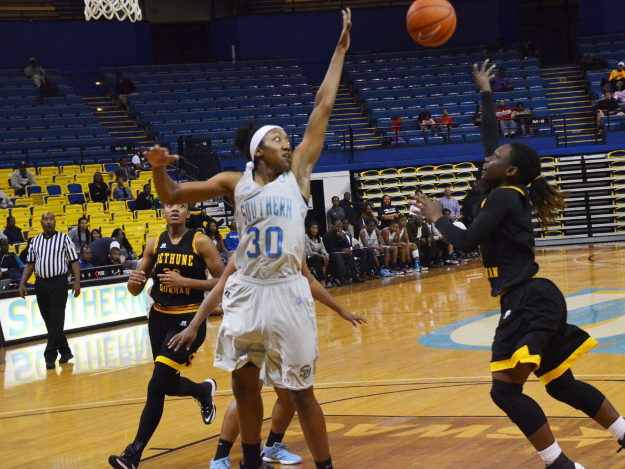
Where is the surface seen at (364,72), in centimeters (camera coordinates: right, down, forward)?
(163, -506, 2665)

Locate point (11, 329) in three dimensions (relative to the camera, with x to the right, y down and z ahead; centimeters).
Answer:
(-419, 132, 1187)

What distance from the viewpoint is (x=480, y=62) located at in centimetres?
2668

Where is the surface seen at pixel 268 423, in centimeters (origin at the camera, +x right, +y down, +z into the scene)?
(-30, 130, 584)

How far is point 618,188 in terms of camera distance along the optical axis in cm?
2297

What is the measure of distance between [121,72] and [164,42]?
158 inches

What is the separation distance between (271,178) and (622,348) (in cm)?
496

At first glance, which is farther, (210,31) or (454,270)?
(210,31)

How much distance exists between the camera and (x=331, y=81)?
4.27 meters

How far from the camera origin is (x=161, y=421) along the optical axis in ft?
21.0

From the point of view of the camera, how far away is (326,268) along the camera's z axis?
16.5 metres

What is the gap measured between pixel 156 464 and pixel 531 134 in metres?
19.7

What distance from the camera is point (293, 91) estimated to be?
25.7 m

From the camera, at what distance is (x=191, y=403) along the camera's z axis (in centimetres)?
701

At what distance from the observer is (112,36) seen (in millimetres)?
27423

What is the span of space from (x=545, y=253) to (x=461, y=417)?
1502cm

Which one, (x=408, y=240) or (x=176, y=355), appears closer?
(x=176, y=355)

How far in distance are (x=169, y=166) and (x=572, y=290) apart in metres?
12.2

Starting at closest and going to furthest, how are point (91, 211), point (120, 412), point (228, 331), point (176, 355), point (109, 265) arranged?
point (228, 331) < point (176, 355) < point (120, 412) < point (109, 265) < point (91, 211)

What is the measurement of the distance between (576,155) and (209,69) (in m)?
11.4

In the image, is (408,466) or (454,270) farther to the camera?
(454,270)

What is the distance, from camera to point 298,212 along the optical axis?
411cm

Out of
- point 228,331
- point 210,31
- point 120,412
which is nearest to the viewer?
point 228,331
